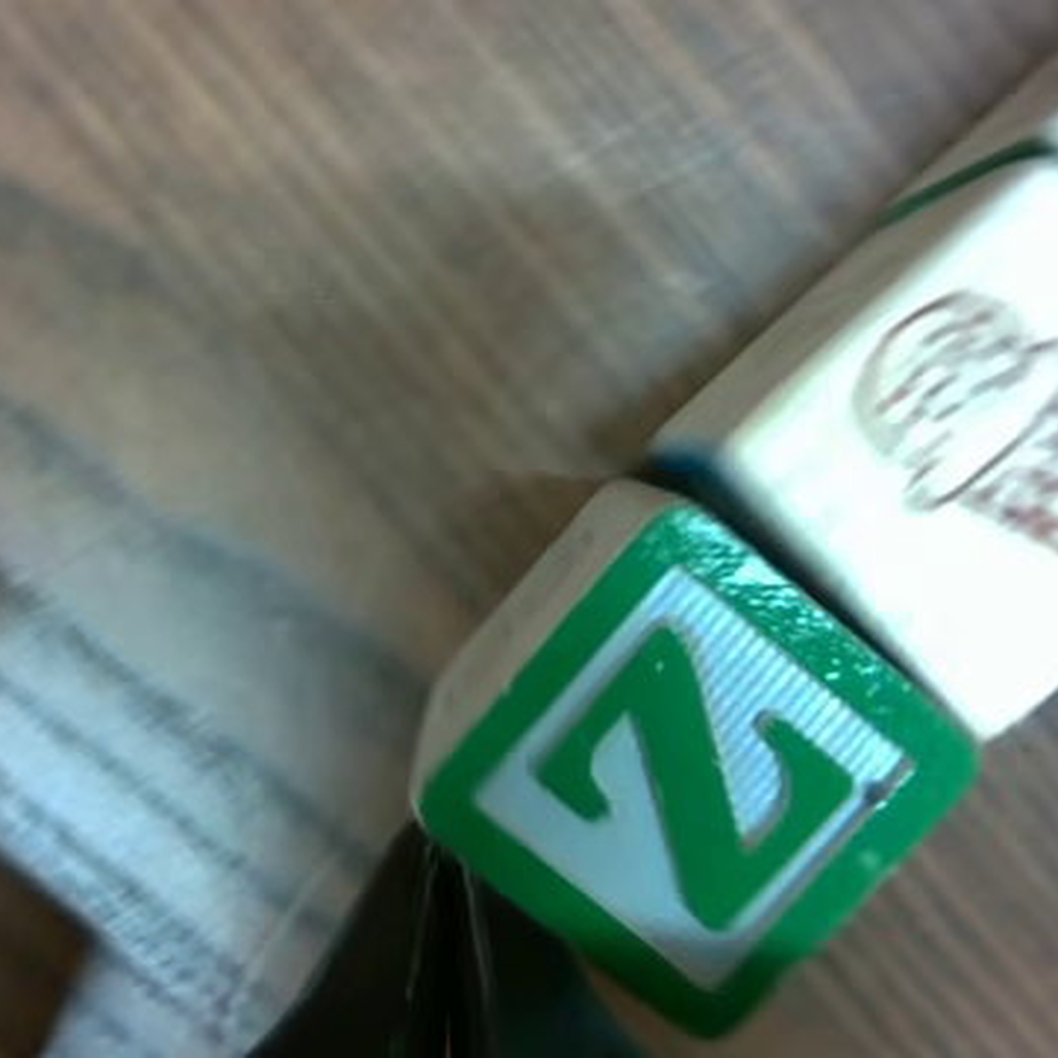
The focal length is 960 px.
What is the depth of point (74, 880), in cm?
10.3
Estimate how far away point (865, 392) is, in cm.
6.4
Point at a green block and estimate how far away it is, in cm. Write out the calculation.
Position in the image: (692, 768)
Endpoints: (541, 921), (813, 604)
Apparent size = sqrt((813 - 541)^2 + (921 - 604)^2) = 418 px
Real size ≈ 3.0 cm
Depth = focal length * real size / apparent size = 960 * 3.0 / 418 = 6.9 cm
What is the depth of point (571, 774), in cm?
6.8
